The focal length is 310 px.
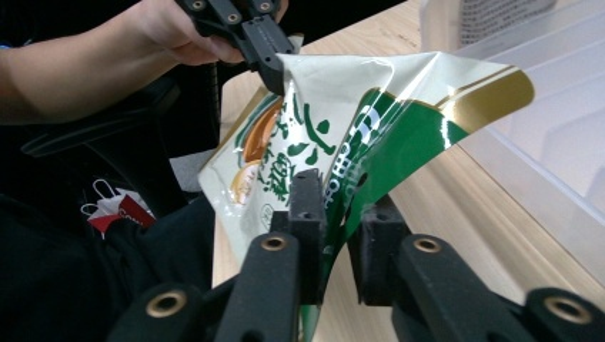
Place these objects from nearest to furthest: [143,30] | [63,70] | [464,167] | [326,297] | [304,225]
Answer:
[304,225]
[326,297]
[464,167]
[143,30]
[63,70]

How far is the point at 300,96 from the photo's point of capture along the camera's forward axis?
13.1cm

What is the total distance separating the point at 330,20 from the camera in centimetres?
102.1

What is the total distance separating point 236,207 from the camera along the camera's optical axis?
0.173 metres

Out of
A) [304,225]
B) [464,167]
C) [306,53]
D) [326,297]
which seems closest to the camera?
[304,225]

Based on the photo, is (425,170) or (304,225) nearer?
(304,225)

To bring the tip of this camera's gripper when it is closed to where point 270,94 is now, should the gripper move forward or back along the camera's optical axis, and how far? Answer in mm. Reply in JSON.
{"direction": "forward", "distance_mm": 73}

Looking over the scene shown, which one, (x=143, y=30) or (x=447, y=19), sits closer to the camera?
(x=447, y=19)

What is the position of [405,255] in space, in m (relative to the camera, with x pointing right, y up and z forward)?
(0.023, -0.018, 0.067)

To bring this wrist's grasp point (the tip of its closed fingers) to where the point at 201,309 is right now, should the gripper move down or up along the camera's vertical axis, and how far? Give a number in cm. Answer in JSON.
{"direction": "down", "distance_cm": 1.9}

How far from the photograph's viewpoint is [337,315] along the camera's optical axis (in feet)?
0.580

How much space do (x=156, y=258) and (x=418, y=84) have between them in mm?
339

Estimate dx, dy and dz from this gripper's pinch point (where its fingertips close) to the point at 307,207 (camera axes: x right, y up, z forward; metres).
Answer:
(-0.007, -0.003, -0.032)

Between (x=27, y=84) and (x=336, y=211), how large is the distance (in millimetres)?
417

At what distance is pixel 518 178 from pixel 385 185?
128mm

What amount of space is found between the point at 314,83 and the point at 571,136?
193mm

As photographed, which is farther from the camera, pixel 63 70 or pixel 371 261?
pixel 63 70

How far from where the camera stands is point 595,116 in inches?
8.13

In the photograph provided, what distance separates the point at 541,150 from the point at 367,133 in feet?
0.593

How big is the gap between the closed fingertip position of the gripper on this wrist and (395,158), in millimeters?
37

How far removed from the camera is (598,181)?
0.582ft

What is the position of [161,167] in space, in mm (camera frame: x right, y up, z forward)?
(-218, 5, 481)

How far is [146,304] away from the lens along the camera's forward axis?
54mm

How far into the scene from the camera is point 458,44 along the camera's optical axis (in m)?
0.212

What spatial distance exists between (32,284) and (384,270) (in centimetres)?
32.0

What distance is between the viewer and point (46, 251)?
29.7 cm

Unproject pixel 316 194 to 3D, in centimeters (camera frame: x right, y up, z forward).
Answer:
(0.4, -0.7, 8.7)
